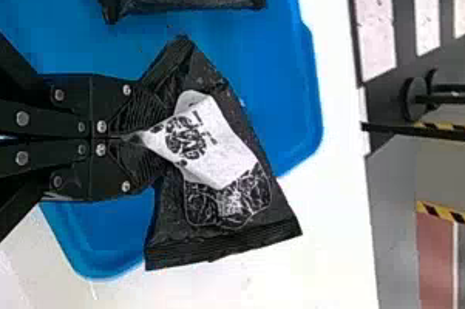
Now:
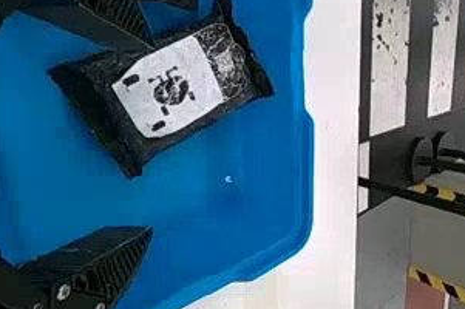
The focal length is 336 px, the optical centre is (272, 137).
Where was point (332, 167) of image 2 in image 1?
[333, 89]
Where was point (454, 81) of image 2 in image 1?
[440, 15]
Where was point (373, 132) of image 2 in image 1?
[366, 77]
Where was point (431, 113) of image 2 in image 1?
[421, 51]
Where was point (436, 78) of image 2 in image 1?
[421, 14]
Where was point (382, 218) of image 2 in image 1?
[387, 158]
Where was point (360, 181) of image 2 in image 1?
[361, 125]
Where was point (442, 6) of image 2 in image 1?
out of view
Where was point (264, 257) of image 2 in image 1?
[286, 158]
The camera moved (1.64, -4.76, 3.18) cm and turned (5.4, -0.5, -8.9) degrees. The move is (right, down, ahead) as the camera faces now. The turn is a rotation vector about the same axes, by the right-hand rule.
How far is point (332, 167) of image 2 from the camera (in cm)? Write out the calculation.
In image 1: (333, 89)
Lens distortion: small
Without the rotation = (333, 89) rotated by (-5.4, 0.5, 8.9) degrees = (340, 131)
Disparity in y = 131 - 167 = -36 px
Pixels from centre = 131 - 137 = -6 px
Depth = (focal length × move down - pixels from centre × move ahead) / disparity = (336 × (-4.76) - (-6) × 3.18) / (-36) = (-1599.36 - (-19.08)) / (-36) = -1580.28 / (-36) = 43.9 cm
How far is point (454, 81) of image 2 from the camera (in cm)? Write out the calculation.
In image 1: (440, 15)
Lens distortion: small
Without the rotation = (440, 15) rotated by (-5.4, 0.5, 8.9) degrees = (453, 76)
Disparity in y = 76 - 81 = -5 px, too small to triangulate
Estimated depth ≈ 257.9 cm
